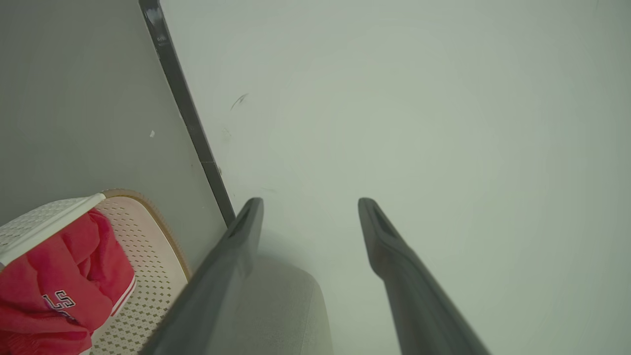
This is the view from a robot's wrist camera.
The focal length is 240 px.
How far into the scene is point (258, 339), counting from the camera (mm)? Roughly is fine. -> 513 millimetres
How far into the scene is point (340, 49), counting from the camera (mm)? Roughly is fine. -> 473 millimetres
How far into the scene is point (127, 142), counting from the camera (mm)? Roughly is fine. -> 473 millimetres
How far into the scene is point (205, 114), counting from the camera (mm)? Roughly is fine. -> 608 millimetres
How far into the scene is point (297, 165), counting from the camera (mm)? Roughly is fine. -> 631 millimetres
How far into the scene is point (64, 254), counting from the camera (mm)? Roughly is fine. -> 270 millimetres
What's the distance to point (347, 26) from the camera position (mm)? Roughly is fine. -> 451 millimetres
